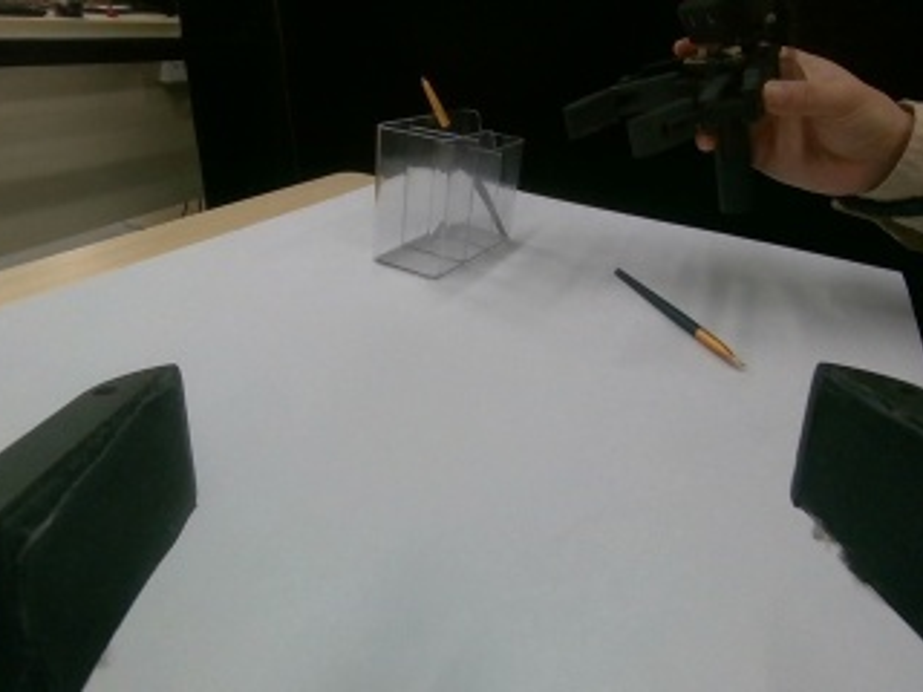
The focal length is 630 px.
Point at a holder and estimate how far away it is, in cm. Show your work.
Pixel: (448, 194)
Edges: (444, 275), (448, 131)
Apparent size = √((448 - 444)² + (275 - 131)²) = 144 px
Physical size ≈ 10.3 cm
Distance = focal length × physical size / apparent size = 630 × 10.3 / 144 = 45.1 cm
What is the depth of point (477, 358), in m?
0.364
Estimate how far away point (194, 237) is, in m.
0.543
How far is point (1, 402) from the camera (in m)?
0.293
